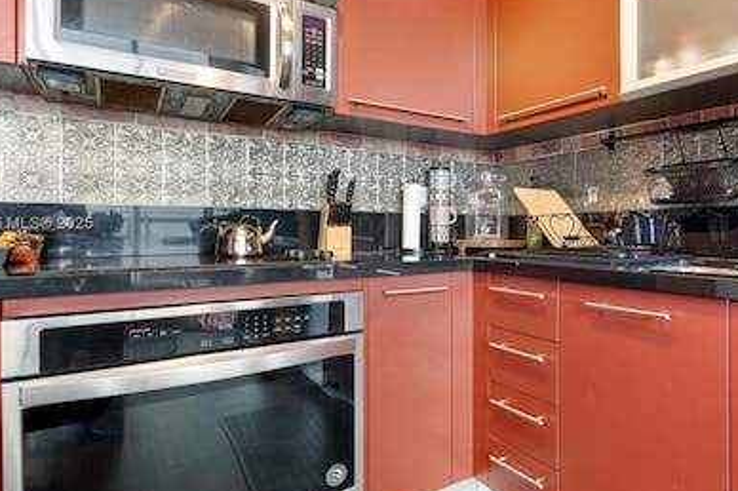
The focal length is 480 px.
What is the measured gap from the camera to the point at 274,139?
194 centimetres

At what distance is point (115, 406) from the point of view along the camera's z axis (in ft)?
4.01

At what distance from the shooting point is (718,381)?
904 mm

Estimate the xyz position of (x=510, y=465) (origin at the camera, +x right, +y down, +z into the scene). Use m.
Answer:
(0.46, 0.70, 1.51)

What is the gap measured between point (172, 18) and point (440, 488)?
5.46 ft

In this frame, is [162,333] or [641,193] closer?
[162,333]

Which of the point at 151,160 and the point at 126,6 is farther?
the point at 151,160

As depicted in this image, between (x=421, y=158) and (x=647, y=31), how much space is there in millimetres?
1099

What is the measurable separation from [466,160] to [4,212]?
1705 mm

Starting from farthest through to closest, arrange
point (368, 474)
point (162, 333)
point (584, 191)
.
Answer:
point (584, 191)
point (368, 474)
point (162, 333)

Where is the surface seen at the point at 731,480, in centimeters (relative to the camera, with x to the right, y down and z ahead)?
(75, 49, 89)

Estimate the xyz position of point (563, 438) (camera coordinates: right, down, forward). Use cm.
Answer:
(56, 55, 131)

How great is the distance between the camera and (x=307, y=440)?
142cm

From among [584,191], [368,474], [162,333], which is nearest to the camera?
[162,333]

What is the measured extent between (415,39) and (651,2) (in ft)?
2.79

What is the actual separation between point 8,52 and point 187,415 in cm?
100

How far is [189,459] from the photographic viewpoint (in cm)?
131

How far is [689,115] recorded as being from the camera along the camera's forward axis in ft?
4.88

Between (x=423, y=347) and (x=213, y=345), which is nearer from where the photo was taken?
(x=213, y=345)

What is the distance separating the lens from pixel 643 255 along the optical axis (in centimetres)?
130

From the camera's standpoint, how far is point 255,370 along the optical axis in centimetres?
133

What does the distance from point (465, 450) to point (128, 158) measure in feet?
4.90

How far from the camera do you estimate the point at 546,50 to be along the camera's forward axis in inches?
66.0
